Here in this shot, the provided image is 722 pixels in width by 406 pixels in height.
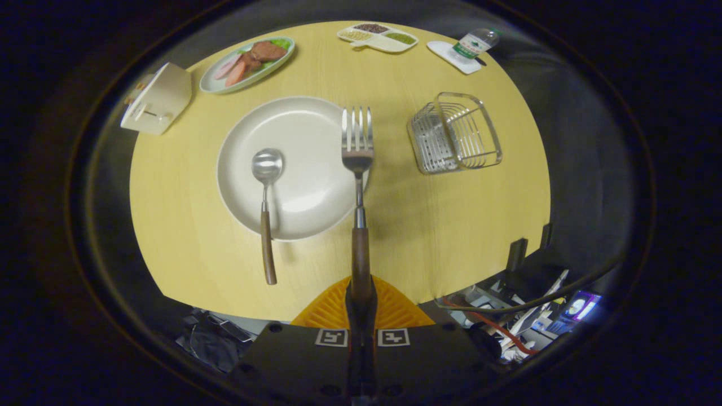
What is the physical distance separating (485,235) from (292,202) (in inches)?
13.01

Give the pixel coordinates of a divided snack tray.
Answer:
[378,36]

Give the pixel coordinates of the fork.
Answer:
[357, 163]

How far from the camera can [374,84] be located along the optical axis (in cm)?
23.7

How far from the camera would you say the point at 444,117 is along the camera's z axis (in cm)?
14.9

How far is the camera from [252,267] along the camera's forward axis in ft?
0.78

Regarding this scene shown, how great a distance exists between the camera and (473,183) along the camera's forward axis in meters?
0.27

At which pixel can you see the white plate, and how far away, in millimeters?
[304, 118], 217 millimeters

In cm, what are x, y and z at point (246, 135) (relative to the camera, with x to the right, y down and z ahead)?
(-16.9, -12.1, 20.1)

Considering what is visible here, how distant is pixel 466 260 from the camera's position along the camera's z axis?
0.29m

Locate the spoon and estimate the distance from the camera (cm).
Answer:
[267, 180], 21.4 cm

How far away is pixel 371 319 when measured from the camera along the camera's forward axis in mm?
83

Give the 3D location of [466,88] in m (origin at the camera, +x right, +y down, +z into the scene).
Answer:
(0.212, -0.294, 0.261)

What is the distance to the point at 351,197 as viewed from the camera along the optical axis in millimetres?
226

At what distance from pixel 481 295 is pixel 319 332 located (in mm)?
1721

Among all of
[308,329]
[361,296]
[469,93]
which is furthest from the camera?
[469,93]

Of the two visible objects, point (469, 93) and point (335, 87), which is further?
point (469, 93)

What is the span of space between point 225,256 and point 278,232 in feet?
0.41

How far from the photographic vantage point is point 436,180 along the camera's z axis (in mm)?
262

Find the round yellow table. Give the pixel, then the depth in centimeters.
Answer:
(451, 225), 27.2 centimeters

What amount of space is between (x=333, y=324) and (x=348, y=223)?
18.0cm

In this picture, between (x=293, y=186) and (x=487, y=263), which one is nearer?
(x=293, y=186)

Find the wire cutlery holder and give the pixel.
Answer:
[455,133]
